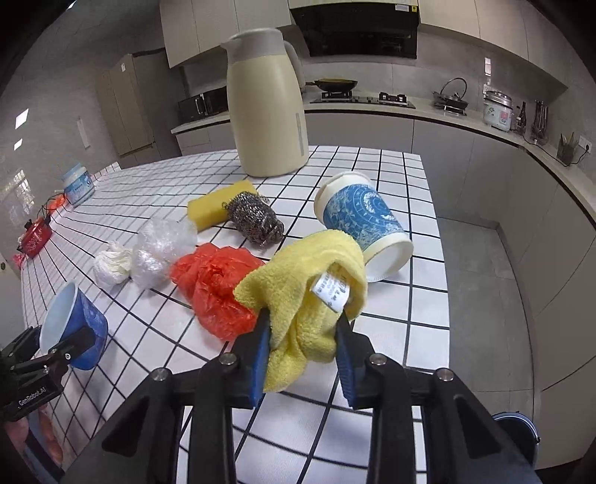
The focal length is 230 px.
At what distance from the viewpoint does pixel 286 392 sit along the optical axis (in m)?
0.14

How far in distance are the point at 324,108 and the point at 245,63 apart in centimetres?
126.4

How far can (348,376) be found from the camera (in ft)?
0.24

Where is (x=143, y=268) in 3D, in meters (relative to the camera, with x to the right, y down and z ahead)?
(-0.163, 0.012, 0.198)

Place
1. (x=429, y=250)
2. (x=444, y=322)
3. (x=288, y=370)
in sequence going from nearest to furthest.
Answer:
(x=288, y=370) → (x=444, y=322) → (x=429, y=250)

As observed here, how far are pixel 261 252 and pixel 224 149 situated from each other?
1.87m

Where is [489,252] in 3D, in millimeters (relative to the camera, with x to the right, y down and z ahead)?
(1366, -30, 1231)

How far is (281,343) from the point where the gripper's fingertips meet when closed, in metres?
0.03

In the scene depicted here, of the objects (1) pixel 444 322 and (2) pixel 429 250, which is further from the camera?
(2) pixel 429 250

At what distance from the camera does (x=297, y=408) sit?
128 mm

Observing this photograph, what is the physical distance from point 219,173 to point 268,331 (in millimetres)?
407

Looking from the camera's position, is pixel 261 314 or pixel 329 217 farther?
pixel 329 217

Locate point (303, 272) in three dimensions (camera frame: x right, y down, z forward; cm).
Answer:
(0.1, 0.7, 9.7)

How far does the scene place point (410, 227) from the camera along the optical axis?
0.24 m

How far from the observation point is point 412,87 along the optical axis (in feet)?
4.29

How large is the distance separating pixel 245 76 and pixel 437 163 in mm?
1461

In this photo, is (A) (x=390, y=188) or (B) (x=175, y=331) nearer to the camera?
(B) (x=175, y=331)

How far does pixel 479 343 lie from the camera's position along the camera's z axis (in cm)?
84.6

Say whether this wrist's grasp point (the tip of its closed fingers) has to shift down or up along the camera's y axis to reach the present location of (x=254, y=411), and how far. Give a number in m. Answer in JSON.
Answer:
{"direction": "down", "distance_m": 0.069}

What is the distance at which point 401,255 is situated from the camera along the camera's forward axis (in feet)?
0.58

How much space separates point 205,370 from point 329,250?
7.3cm

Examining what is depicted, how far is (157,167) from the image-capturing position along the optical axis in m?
0.57

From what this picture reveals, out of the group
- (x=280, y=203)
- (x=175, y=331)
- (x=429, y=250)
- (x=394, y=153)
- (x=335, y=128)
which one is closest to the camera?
(x=175, y=331)

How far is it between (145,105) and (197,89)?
26.46 inches

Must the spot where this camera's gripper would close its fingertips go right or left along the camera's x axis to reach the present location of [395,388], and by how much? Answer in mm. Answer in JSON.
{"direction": "right", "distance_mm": 29}

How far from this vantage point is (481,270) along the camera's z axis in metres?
1.15

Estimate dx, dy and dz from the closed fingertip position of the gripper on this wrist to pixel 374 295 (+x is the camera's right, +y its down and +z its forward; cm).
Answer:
(6.2, -0.4, 5.5)
